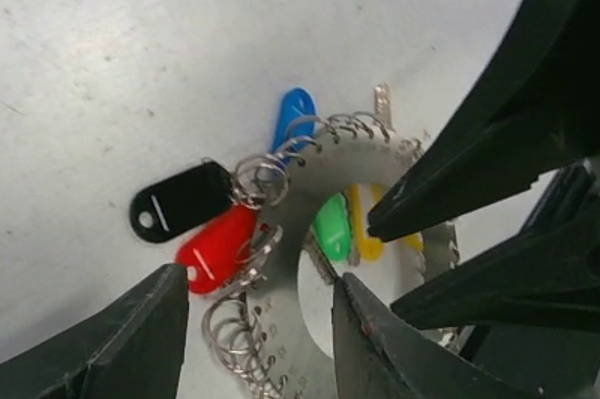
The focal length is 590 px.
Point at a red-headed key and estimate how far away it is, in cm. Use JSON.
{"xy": [215, 252], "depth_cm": 23.4}
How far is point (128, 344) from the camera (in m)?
0.10
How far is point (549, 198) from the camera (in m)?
0.47
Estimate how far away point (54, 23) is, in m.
0.20
